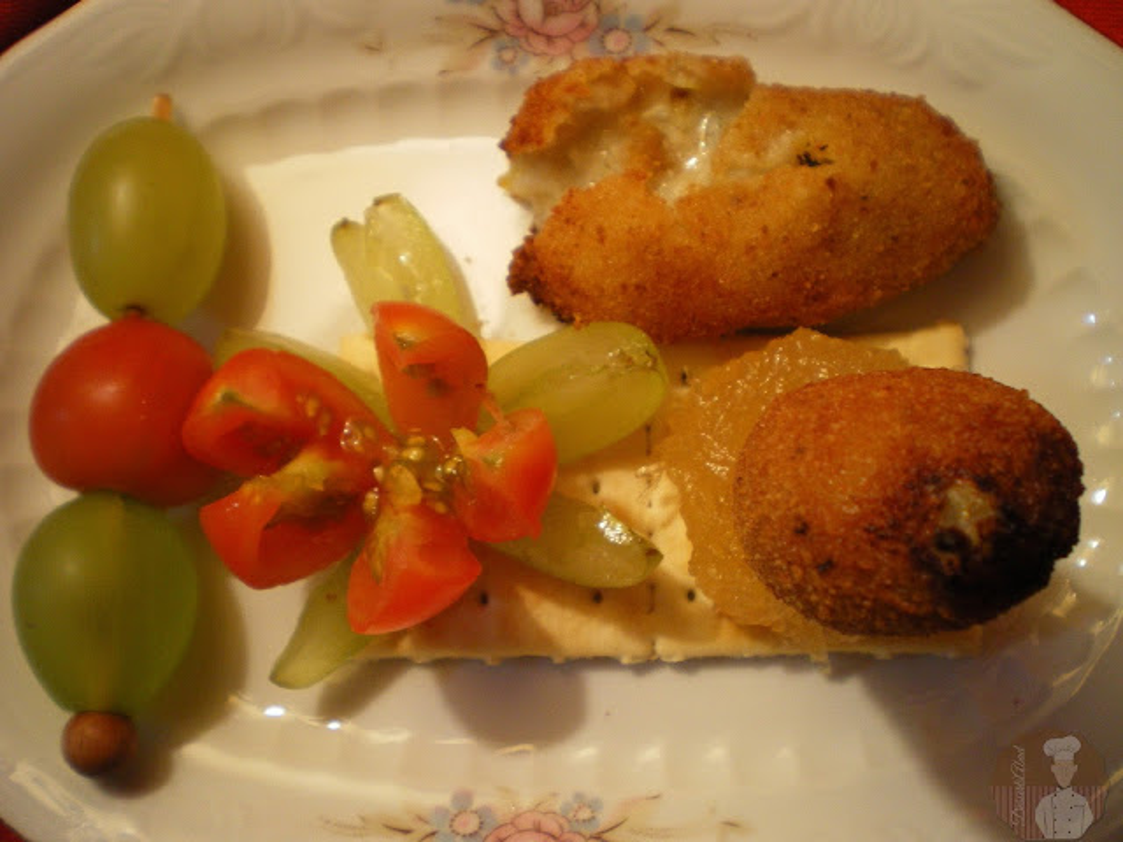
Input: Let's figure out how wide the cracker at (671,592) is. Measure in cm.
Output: About 4.1 cm, judging by the image.
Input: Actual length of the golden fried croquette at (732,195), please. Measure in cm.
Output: I'd guess 5.7 cm.
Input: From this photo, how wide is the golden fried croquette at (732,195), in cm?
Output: Maybe 3.2 cm.
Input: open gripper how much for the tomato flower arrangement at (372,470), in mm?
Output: Just about 38 mm.
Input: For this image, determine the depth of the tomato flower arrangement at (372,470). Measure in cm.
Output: It's roughly 13.6 cm from the lens.
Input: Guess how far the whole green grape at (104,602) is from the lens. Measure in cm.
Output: The camera is 13.7 cm from the whole green grape at (104,602).
